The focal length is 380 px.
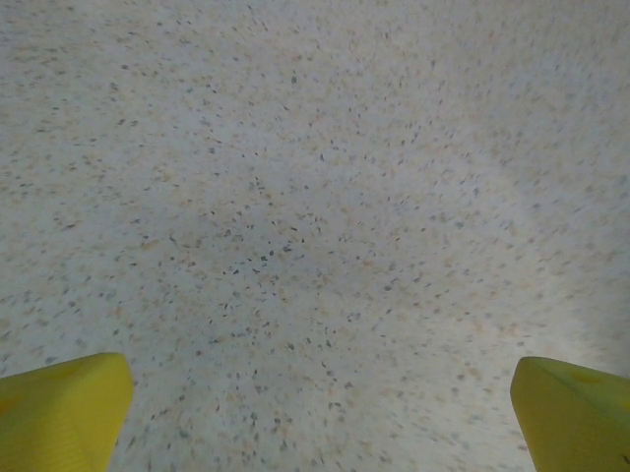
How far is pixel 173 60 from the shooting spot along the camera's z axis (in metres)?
0.23

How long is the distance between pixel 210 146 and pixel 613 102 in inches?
10.56

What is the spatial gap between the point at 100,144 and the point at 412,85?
0.19 metres

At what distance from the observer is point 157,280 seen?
177 mm

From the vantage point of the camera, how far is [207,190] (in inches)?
7.79

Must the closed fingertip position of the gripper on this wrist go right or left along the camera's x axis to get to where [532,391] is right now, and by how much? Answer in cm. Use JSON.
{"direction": "right", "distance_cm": 4.8}

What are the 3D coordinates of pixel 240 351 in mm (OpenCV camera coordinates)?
(-33, 51, 169)

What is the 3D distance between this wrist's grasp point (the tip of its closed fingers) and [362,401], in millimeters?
86

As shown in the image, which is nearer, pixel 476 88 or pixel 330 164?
pixel 330 164

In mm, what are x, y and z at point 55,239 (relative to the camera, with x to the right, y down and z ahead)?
(-122, 2, 179)

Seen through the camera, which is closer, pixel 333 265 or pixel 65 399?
pixel 65 399

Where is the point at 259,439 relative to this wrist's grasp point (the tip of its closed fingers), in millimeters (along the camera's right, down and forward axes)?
(-24, 50, 64)

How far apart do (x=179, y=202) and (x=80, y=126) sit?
72 mm

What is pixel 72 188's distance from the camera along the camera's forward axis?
0.623 feet

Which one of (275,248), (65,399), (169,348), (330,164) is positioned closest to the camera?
(65,399)

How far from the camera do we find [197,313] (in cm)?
17.4

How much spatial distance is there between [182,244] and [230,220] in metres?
0.03

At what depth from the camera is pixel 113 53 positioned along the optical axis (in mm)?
225

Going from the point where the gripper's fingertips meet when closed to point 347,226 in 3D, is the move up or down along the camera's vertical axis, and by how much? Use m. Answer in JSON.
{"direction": "up", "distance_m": 0.039}

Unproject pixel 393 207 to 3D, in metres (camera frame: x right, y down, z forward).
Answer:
(0.042, -0.015, 0.206)

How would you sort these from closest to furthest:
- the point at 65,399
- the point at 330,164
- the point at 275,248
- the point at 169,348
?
the point at 65,399
the point at 169,348
the point at 275,248
the point at 330,164

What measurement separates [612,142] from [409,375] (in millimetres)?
206

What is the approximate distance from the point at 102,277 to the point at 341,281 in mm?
111

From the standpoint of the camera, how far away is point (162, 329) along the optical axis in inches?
6.66

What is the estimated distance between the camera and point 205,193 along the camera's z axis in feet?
0.65

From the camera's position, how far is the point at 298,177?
0.21m
